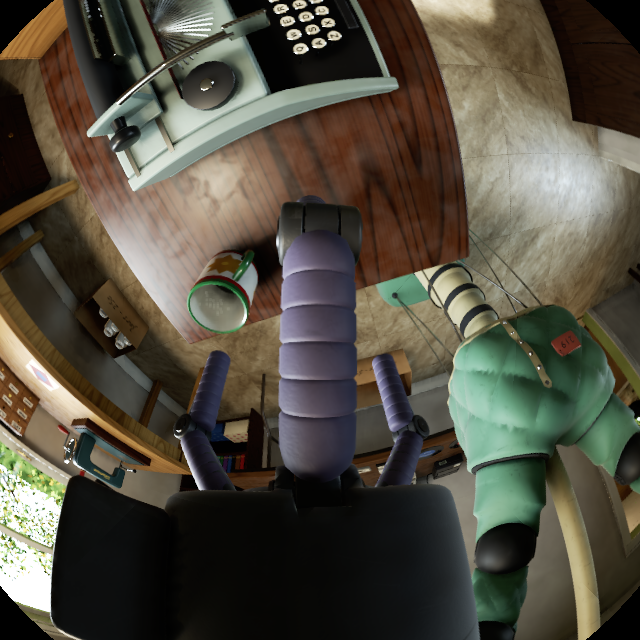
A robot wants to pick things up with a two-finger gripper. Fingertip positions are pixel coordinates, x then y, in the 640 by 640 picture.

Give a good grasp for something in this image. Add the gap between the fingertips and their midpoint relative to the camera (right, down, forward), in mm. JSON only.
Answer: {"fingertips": [[196, 273], [254, 308]], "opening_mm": 90, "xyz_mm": [-121, -37, 306]}

